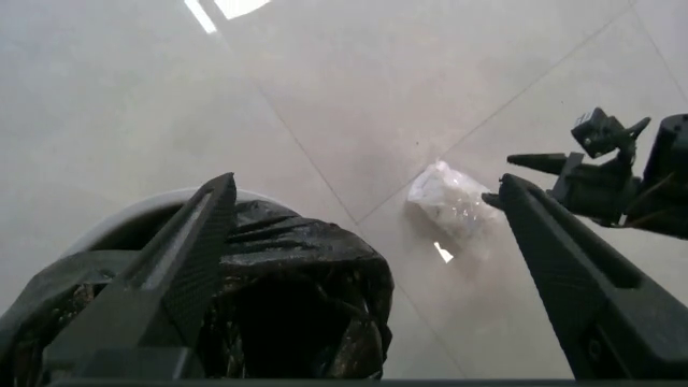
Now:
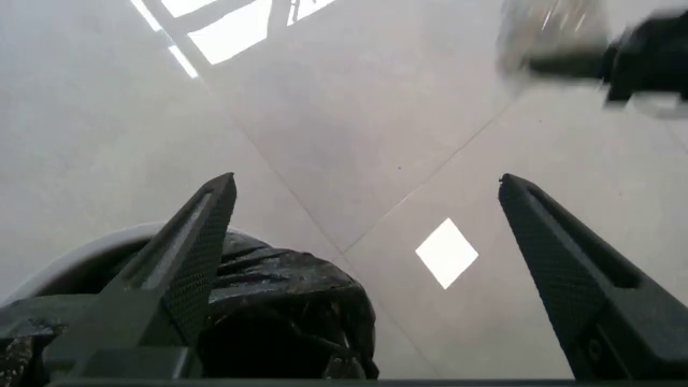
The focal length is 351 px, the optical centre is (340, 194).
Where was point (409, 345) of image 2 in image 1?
[416, 312]
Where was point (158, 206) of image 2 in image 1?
[184, 168]
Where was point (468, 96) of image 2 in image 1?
[493, 71]
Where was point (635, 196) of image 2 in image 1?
hidden
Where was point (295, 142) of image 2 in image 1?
[317, 111]
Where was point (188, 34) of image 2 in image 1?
out of view
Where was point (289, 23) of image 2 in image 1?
out of view
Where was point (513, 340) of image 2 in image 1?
[515, 314]
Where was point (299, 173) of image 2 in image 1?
[320, 142]
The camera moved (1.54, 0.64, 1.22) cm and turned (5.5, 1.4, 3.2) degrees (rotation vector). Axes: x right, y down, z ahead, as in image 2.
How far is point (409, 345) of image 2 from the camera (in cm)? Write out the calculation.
In image 1: (416, 312)
Lens distortion: small
With the camera's turn undone = (416, 312) rotated by (-5.5, -1.4, -3.2) degrees = (417, 346)
Parallax in x = 417 - 409 = 8 px, too small to triangulate
Depth by eye ~ 52.3 cm
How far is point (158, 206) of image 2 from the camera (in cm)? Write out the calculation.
In image 1: (184, 168)
Lens distortion: small
With the camera's turn undone = (184, 168) rotated by (-5.5, -1.4, -3.2) degrees = (174, 211)
Parallax in x = 174 - 158 = 16 px
Pixels from centre = 174 - 340 = -166 px
Depth = (focal length * move right - pixels from centre * move ahead) / parallax = (351 * 1.54 - (-166) * 1.22) / 16 = (540.54 - (-202.52)) / 16 = 743.06 / 16 = 46.4 cm
